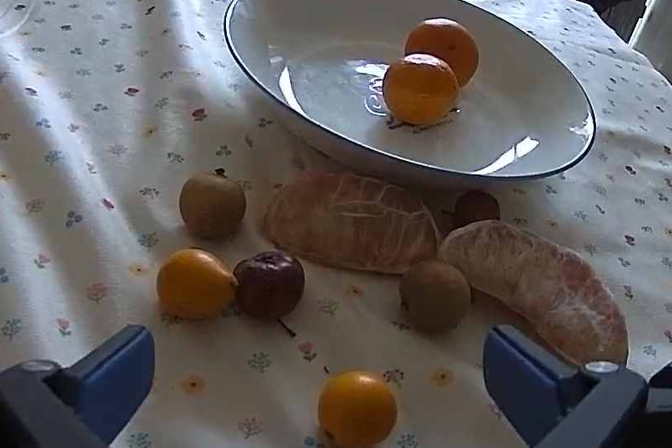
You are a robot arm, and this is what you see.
What does the little orange fruit at pixel (419,83) measure across? I need it in centimeters. Leave out the unit.
3.9

the dark reddish fruit at pixel (271,279) how wide
I need it in centimeters. Leave out the unit.
2.4

Checking: how far is the little orange fruit at pixel (419,83) from my camera right now? I need it in centimeters. Leave out the unit.
31.3

How far does the camera sit from the white bowl at pixel (313,38)? I need it in centimeters. Leave out the unit.
36.5

